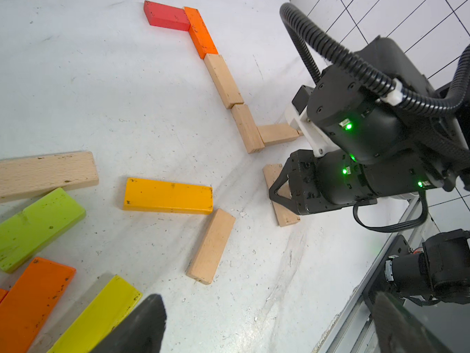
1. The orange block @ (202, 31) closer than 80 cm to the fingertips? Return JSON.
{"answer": true}
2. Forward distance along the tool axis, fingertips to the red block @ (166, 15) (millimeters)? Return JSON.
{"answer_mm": 352}
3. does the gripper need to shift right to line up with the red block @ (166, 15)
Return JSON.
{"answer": false}
